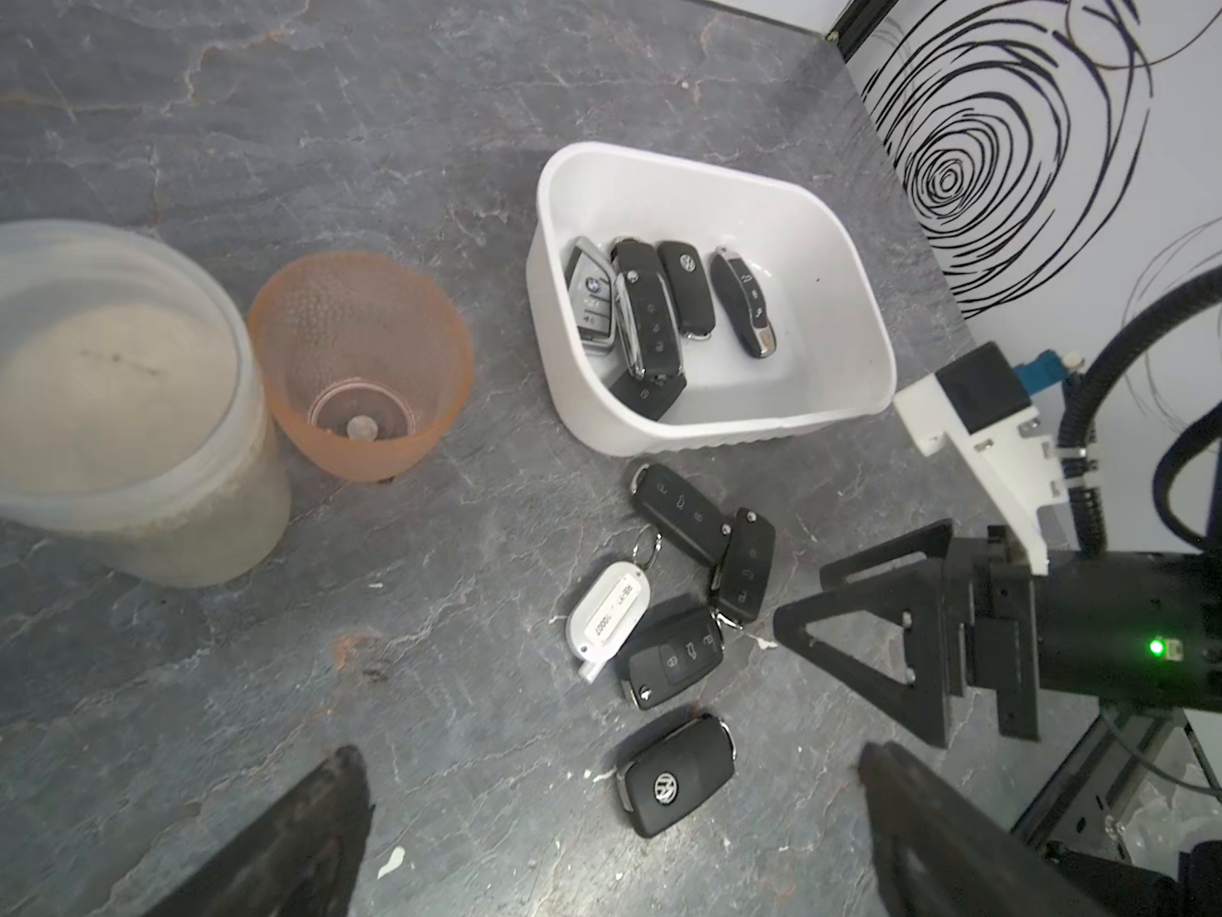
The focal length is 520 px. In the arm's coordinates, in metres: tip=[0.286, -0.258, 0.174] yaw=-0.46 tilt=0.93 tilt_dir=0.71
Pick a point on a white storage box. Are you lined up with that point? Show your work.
White storage box: at (720, 430)
Where the gripper would land if lowered vertically: (440, 716)
Error right in the image ≈ 0.113 m
Error up in the image ≈ 0.126 m
Image right, in the arm's axes = (cos(yaw), sin(yaw)) = (cos(-0.46), sin(-0.46)) = (0.896, -0.444)
Image up, in the arm's axes = (-sin(yaw), cos(yaw)) = (0.444, 0.896)
Move = error right × image right + error up × image up = 0.113 × (0.896, -0.444) + 0.126 × (0.444, 0.896) = (0.157, 0.063) m
New position = tip + move = (0.286, -0.258) + (0.157, 0.063) = (0.443, -0.195) m
Distance to move = √(0.157² + 0.063²) = 0.169 m
Lined up (within 0.02 m)? 0.169 ≥ 0.02, so no
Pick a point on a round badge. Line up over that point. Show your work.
Round badge: at (665, 791)
Where the gripper would land if lowered vertically: (440, 716)
Error right in the image ≈ 0.106 m
Error up in the image ≈ -0.033 m
Image right, in the arm's axes = (cos(yaw), sin(yaw)) = (cos(-0.46), sin(-0.46)) = (0.896, -0.444)
Image up, in the arm's axes = (-sin(yaw), cos(yaw)) = (0.444, 0.896)
Move = error right × image right + error up × image up = 0.106 × (0.896, -0.444) + (-0.033) × (0.444, 0.896) = (0.080, -0.077) m
New position = tip + move = (0.286, -0.258) + (0.080, -0.077) = (0.366, -0.335) m
Distance to move = √(0.080² + (-0.077)²) = 0.111 m
Lined up already (within 0.02 m)? 0.111 ≥ 0.02, so no
